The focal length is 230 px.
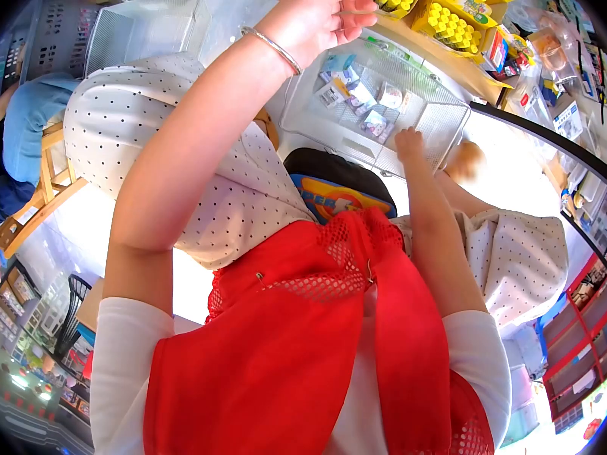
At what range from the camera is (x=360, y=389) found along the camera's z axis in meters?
0.15

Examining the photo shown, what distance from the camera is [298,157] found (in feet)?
1.57

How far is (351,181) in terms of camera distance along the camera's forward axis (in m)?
0.43

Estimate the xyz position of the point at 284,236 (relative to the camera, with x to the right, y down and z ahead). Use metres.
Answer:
(-0.026, 0.013, 0.323)

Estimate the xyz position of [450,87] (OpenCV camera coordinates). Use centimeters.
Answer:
(41.7, -39.7, 47.4)

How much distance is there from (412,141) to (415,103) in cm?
14.5

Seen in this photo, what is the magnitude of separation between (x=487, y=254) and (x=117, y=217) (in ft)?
1.58

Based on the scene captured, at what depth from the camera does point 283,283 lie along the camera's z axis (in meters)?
0.24

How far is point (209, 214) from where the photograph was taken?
27.4cm

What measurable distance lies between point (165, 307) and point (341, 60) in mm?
558

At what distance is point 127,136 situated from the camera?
0.17 meters

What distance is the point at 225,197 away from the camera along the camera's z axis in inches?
10.99

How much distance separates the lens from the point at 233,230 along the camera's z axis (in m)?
0.29

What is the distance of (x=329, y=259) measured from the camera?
0.28 meters

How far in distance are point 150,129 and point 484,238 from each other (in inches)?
18.06

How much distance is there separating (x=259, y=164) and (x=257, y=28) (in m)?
0.23

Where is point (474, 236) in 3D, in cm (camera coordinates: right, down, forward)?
(25.7, 1.3, 28.3)
